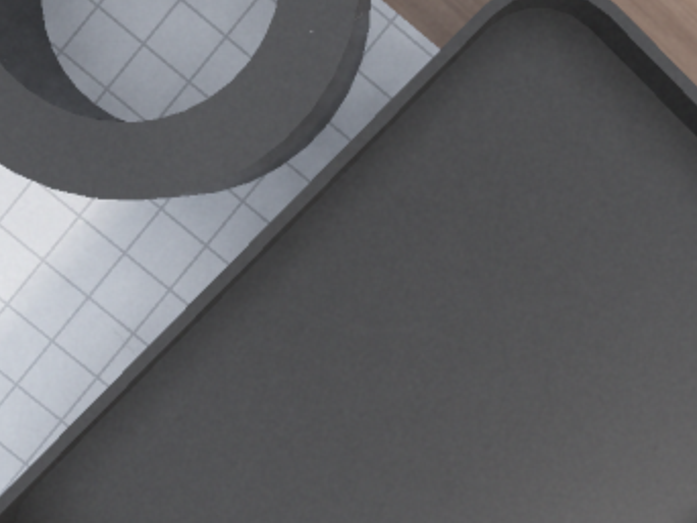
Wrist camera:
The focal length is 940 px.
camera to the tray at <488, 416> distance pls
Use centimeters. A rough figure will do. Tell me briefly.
Approximately 28cm.

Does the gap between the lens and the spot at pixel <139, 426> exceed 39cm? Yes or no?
no

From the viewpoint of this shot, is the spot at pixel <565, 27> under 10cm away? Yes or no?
no

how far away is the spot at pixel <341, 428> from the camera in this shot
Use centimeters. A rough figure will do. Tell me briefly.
About 28cm.

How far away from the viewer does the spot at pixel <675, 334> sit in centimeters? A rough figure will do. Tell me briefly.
About 27cm.

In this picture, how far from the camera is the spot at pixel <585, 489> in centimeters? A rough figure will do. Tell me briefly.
I'd estimate 27cm.

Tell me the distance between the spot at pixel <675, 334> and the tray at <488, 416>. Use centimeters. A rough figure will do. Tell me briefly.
About 6cm, straight-line.

